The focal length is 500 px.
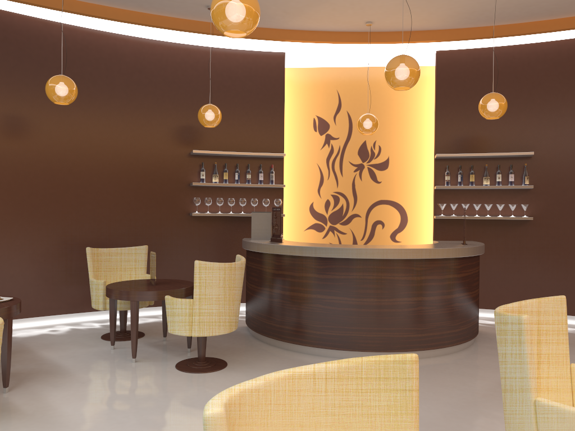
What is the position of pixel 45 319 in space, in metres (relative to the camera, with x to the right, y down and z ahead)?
(-3.07, 1.31, 6.32)

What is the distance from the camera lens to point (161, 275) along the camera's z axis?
22.8 feet

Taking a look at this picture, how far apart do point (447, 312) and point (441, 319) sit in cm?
10

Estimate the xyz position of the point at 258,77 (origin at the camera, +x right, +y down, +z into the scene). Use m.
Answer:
(-0.43, -2.03, 7.30)

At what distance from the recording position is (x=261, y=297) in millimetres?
5451

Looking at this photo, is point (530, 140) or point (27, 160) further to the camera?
point (530, 140)

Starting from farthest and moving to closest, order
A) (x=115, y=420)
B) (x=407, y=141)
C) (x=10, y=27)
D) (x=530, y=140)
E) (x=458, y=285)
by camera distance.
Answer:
1. (x=407, y=141)
2. (x=530, y=140)
3. (x=10, y=27)
4. (x=458, y=285)
5. (x=115, y=420)

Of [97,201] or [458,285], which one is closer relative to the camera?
[458,285]

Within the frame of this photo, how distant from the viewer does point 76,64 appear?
252 inches

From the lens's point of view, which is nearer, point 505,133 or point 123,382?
point 123,382

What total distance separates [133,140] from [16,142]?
1.41 meters

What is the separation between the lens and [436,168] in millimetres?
7205

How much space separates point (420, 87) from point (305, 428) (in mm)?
7366

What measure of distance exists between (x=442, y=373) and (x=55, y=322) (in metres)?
4.71

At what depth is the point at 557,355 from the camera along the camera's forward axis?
255 cm

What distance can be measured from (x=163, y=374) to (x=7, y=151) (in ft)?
11.5

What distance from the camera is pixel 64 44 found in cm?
631

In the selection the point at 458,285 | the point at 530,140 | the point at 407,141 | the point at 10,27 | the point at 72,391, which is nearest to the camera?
the point at 72,391

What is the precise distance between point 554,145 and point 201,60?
5.01 m

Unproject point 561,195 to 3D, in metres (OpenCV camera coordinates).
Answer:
(3.68, -0.28, 6.70)

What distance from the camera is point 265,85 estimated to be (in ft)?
24.0

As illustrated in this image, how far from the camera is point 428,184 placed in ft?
26.1

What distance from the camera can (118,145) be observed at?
21.9ft
